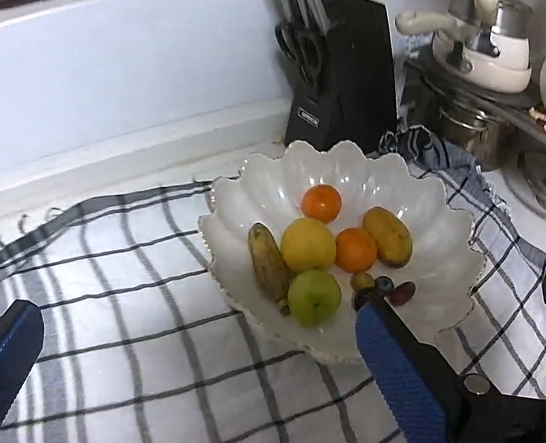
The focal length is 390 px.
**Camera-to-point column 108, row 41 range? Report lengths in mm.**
Looks like 386 mm.

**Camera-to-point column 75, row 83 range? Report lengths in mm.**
Looks like 398 mm.

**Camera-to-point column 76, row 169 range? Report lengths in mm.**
Looks like 454 mm.

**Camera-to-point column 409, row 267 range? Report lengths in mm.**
Looks like 406 mm.

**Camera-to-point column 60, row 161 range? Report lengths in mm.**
Looks like 444 mm.

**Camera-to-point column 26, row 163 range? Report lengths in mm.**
Looks like 423 mm.

